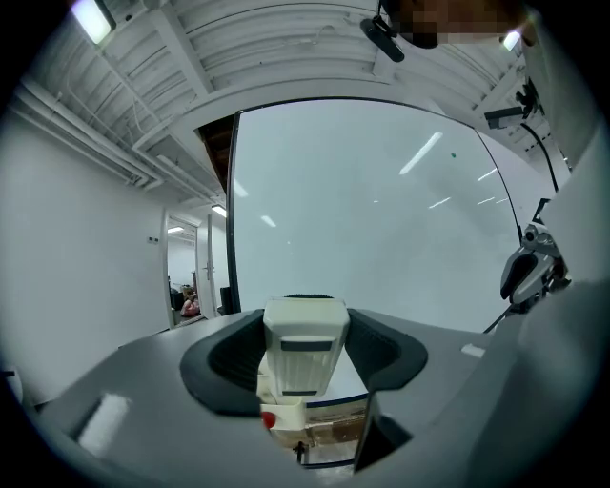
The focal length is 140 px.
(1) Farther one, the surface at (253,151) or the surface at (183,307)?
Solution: The surface at (183,307)
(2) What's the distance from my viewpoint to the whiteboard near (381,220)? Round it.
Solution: Around 30cm
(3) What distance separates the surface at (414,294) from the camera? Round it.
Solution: Around 27cm
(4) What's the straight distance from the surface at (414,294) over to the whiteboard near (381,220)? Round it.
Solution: Around 19cm
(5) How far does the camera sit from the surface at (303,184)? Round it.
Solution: Around 32cm
